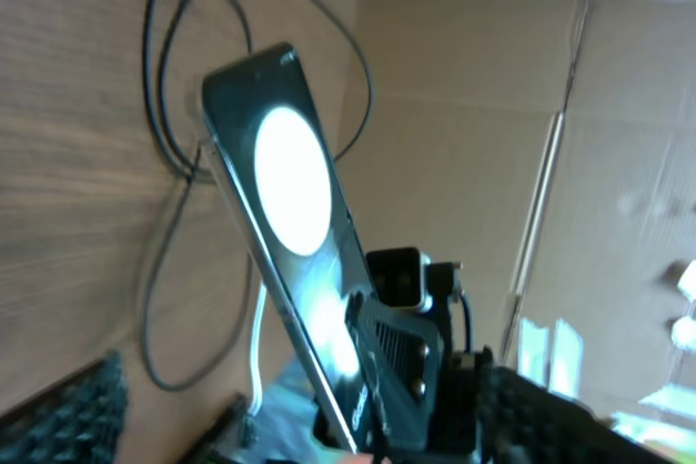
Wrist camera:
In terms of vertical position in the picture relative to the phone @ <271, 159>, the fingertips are further down.
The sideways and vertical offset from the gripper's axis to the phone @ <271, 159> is 11 mm to the left and 33 mm up.
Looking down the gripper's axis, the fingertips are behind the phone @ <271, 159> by 65 mm.
